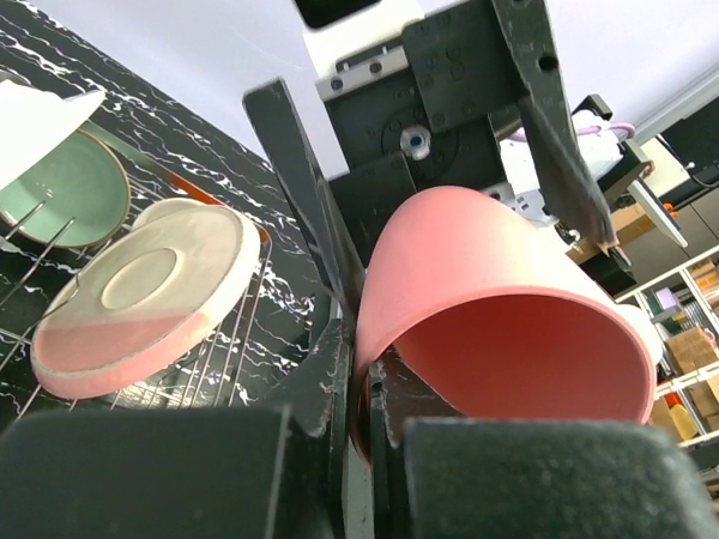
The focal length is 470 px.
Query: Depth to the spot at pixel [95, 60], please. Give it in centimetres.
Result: 68.0 cm.
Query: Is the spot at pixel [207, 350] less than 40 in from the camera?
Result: Yes.
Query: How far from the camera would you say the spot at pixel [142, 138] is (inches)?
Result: 25.8 in.
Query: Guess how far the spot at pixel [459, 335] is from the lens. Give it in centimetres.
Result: 17.8 cm.
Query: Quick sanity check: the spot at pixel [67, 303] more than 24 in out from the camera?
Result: No.
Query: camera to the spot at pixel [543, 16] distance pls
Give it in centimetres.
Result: 18.7 cm.
